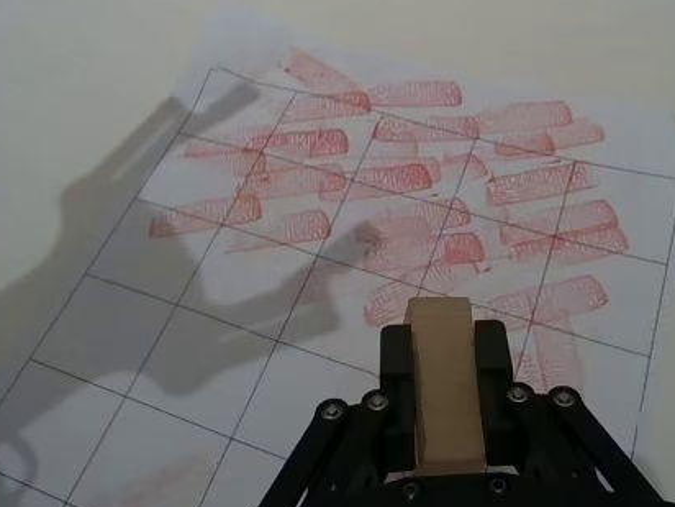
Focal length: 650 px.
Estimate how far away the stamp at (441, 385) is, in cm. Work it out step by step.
Physical size ≈ 1.4 cm
Edge pixels: (416, 387), (476, 383)
Size in the image = √((476 - 416)² + (387 - 383)²) = 60 px
Distance from the camera = focal length × physical size / size in the image = 650 × 1.4 / 60 = 15.2 cm
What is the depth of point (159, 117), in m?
0.272
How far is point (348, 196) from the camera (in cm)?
24.8
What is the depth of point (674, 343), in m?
0.212
